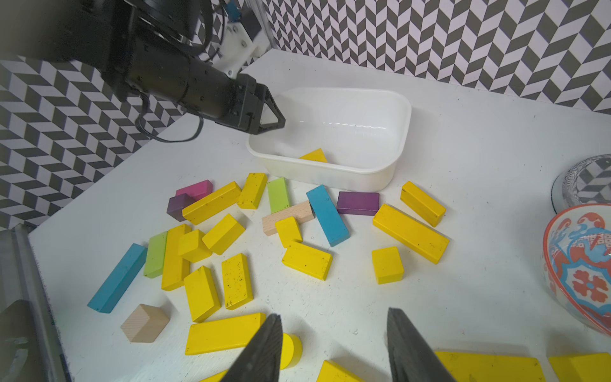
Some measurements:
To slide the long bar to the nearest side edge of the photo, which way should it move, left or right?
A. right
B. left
A
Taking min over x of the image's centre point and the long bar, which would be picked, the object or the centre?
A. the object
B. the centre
B
